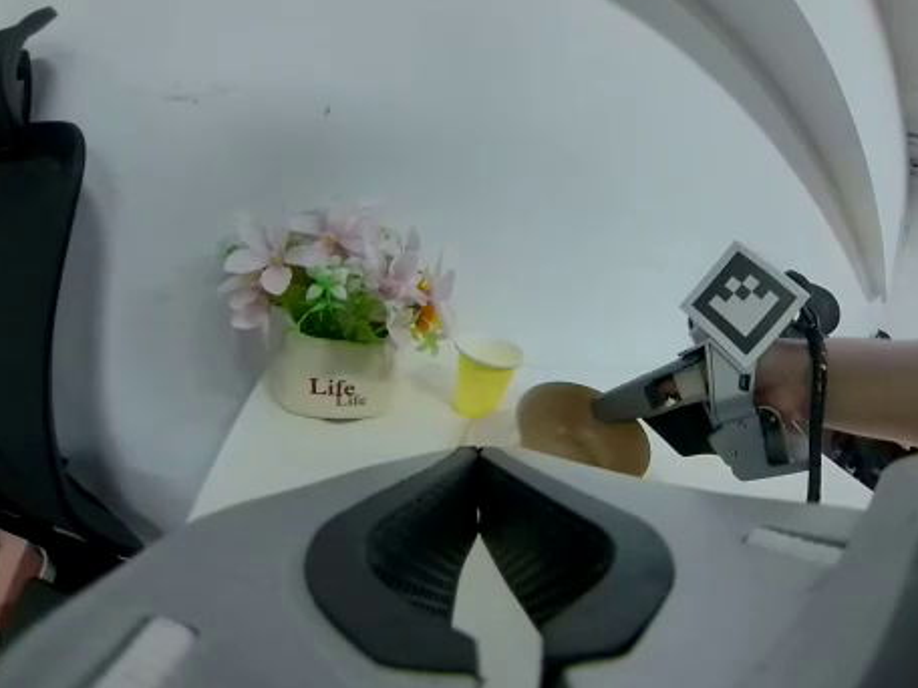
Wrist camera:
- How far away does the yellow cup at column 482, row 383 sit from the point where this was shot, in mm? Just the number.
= 293
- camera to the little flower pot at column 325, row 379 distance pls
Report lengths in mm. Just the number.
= 241
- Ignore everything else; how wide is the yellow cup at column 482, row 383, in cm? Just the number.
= 5.4
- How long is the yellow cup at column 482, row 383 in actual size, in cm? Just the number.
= 8.1
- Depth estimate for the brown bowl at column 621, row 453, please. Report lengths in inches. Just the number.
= 8.6
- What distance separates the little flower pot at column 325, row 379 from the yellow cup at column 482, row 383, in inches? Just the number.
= 5.7
